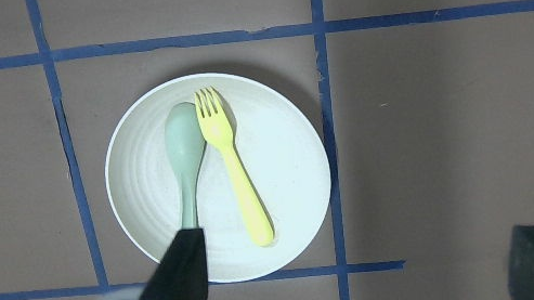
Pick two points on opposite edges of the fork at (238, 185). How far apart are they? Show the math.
Actual size: about 15.6 cm
Opposite edges: (201, 90), (263, 246)
Apparent size = sqrt((263 - 201)^2 + (246 - 90)^2) = 168 px
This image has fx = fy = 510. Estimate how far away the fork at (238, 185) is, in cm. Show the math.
Depth = focal length * actual size / apparent size = 510 * 15.6 / 168 = 47.4 cm
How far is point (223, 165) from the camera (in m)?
0.469
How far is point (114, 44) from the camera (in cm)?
44.0
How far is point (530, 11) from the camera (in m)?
0.428
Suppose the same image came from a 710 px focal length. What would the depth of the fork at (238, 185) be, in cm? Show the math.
Depth = focal length * actual size / apparent size = 710 * 15.6 / 168 = 65.9 cm
